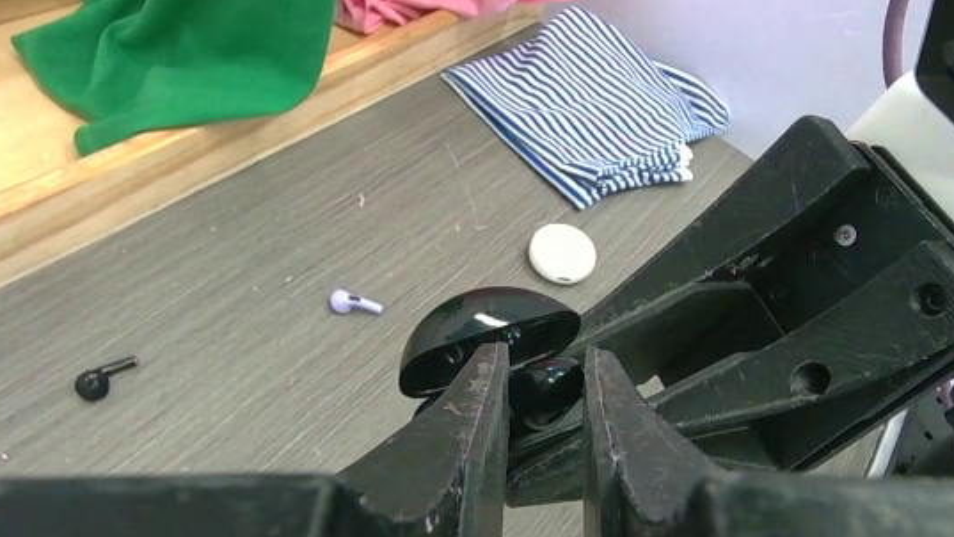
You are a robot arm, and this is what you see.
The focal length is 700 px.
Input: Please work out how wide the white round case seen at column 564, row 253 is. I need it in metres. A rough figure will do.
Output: 0.05
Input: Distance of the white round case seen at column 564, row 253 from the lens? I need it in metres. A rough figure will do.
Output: 0.51
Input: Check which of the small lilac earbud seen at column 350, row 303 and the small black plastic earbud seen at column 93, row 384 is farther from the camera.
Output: small lilac earbud
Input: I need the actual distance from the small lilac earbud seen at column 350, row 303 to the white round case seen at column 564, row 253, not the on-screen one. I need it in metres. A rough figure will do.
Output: 0.16
